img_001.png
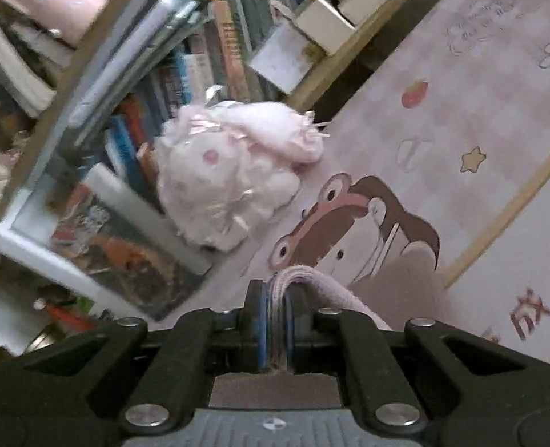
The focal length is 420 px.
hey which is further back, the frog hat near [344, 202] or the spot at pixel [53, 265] The spot at pixel [53, 265]
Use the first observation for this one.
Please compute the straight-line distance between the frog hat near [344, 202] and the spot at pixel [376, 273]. About 11.0 cm
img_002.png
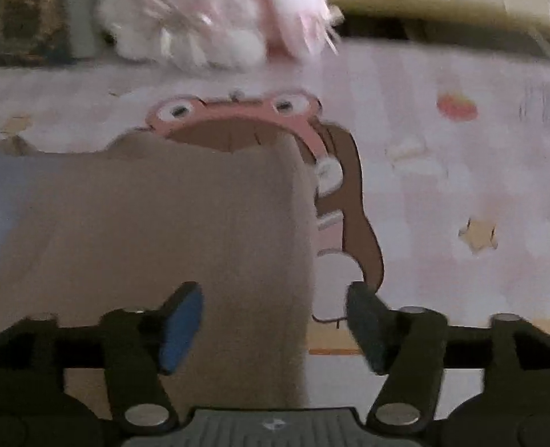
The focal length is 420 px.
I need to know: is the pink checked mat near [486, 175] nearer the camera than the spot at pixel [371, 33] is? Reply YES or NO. YES
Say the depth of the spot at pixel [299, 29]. About 33.8 cm
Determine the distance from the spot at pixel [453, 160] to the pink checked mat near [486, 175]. About 2.6 cm
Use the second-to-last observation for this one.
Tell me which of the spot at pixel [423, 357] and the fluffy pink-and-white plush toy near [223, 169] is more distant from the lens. The fluffy pink-and-white plush toy near [223, 169]
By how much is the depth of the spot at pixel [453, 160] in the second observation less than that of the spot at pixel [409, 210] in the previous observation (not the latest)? 7.9 cm
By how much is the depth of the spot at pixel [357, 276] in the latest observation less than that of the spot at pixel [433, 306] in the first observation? 6.7 cm
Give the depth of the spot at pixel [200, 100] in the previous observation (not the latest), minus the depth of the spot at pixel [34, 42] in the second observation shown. 20.5 cm
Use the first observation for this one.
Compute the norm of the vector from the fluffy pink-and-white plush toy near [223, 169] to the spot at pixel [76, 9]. About 27.6 cm
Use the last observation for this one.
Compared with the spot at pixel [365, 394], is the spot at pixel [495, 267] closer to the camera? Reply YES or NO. NO
